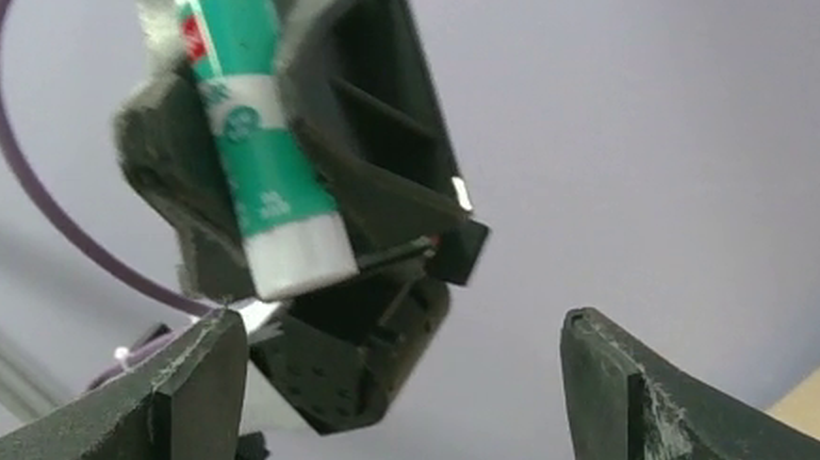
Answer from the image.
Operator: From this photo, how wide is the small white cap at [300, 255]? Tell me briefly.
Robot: Just about 13 mm.
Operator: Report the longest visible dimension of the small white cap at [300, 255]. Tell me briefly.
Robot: Maybe 19 mm.
